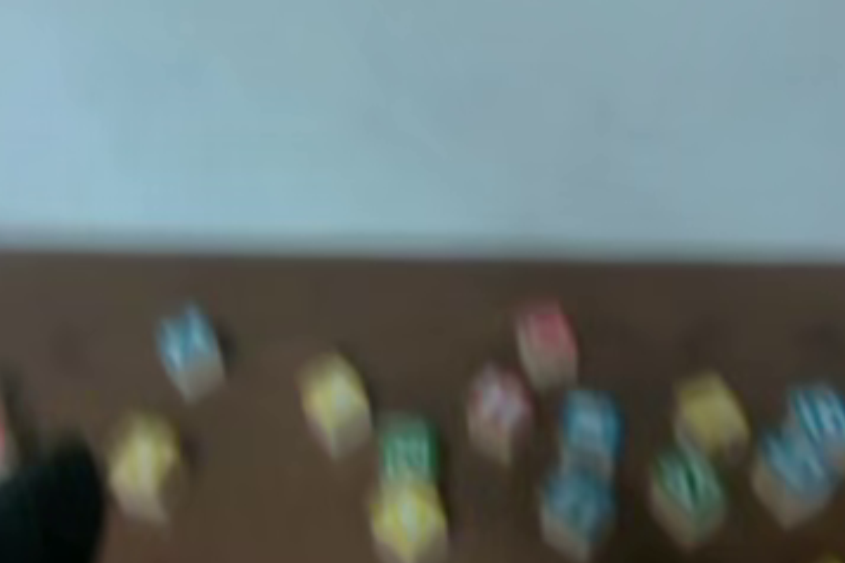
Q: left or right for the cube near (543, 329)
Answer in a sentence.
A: In the photo, the cube near (543, 329) is found to the right of the gripper.
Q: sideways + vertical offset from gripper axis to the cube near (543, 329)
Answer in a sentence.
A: The sideways and vertical offset from the gripper's axis to the cube near (543, 329) is 42mm right and 212mm down.
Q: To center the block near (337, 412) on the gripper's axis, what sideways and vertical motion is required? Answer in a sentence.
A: To line the gripper up with the block near (337, 412) in its own frame, it should move 85mm left and 231mm down.
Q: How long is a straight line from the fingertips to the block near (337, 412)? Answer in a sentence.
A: The distance separating the block near (337, 412) from the fingertips is 383mm.
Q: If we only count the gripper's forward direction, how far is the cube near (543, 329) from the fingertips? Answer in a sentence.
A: Counting only the direction the gripper points, the cube near (543, 329) is ahead of the jaw tips by 355mm.
